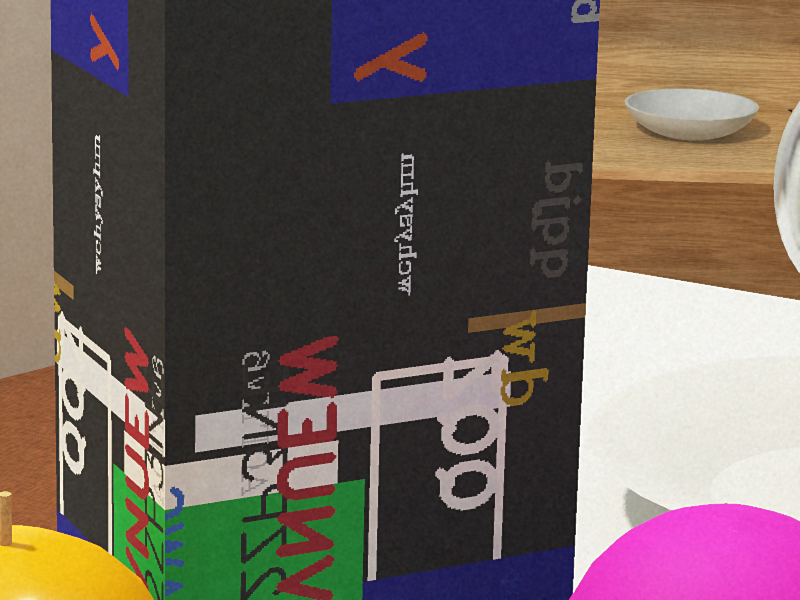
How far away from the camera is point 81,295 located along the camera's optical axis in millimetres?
611

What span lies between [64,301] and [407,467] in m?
0.082

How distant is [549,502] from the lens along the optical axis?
622 millimetres

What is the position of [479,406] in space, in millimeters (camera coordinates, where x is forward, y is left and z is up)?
(607, -17, -22)

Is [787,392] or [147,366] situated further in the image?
[787,392]

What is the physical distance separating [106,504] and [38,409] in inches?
110.83

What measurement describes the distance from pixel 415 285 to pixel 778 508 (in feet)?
0.605

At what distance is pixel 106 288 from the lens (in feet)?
1.957

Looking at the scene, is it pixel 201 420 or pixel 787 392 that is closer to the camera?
pixel 201 420

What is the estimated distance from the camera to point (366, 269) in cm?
58.6

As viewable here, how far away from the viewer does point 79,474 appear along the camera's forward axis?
2.050ft

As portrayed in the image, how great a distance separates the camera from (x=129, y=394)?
59.1cm

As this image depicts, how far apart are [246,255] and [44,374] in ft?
9.766

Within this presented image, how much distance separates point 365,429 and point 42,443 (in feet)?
8.960

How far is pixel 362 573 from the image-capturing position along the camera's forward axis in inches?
23.85

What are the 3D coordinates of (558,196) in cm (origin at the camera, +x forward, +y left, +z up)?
(60.1, -3.3, 2.1)

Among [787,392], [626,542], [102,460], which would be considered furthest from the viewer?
[787,392]

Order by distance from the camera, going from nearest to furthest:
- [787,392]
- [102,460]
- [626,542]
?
[626,542], [102,460], [787,392]

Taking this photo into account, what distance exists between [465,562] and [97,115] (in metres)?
0.122

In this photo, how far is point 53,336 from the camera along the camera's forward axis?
354.3 cm

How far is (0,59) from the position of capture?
133.45 inches

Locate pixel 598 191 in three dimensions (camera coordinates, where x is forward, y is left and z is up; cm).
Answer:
(263.2, -17.9, 9.8)
